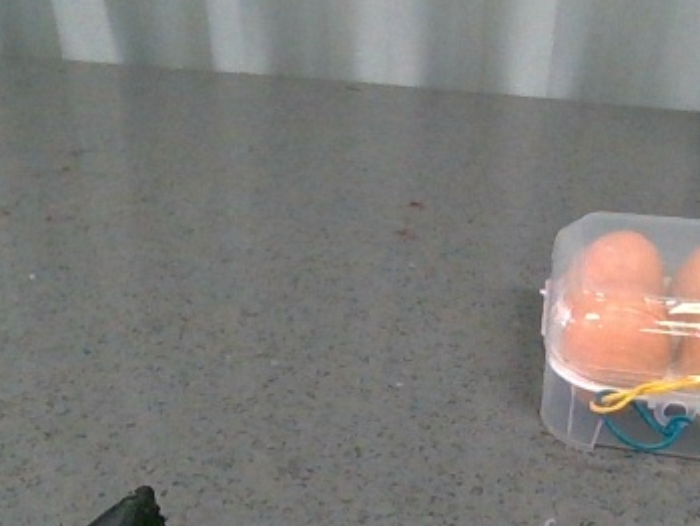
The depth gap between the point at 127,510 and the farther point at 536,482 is 20 cm.
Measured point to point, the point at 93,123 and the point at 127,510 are 63 cm apart.
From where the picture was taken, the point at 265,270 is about 45 cm away.
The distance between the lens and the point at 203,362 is 36 cm.
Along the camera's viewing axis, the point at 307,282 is 43 cm out.
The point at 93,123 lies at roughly 68 cm from the camera.
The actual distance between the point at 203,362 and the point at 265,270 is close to 9 cm.
